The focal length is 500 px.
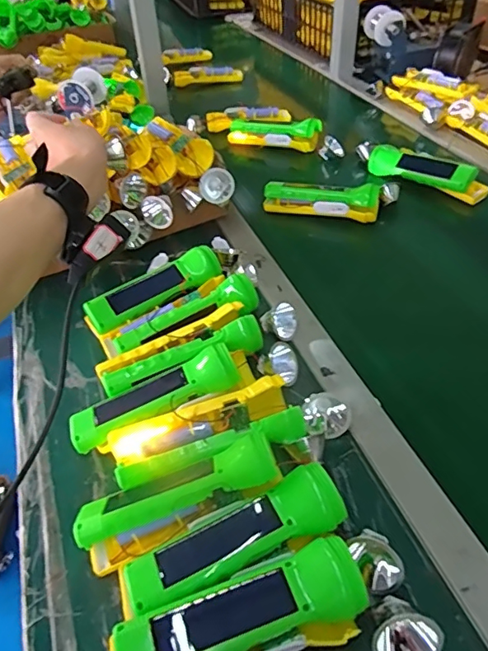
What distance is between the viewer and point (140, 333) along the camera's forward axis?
524 mm

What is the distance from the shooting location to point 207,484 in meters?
0.388

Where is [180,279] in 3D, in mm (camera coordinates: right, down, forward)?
(-76, -56, 583)

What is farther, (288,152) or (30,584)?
(288,152)

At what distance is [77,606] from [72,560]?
3.4 cm

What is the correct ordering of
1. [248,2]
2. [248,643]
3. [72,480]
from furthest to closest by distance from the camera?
[248,2] → [72,480] → [248,643]

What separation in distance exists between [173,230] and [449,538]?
0.498 m

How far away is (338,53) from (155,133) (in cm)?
63.8

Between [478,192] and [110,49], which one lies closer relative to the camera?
[478,192]

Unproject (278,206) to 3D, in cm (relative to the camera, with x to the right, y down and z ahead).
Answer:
(5.0, -18.1, 74.7)

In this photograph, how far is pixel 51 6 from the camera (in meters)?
1.325

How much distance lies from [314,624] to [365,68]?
1.138 metres

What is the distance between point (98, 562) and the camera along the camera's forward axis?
1.282 ft

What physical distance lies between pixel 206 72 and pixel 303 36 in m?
0.325

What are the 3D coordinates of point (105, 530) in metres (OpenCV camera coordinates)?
(-0.106, 0.154, 0.385)

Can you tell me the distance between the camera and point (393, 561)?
14.76 inches

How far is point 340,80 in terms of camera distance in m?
1.141

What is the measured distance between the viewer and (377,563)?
0.377 m

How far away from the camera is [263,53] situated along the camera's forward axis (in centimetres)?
151.2

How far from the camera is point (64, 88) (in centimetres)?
81.6

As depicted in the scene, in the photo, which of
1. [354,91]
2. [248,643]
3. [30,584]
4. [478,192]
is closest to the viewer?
[248,643]

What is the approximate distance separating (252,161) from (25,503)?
71.3 centimetres

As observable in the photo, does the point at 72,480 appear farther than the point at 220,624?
Yes
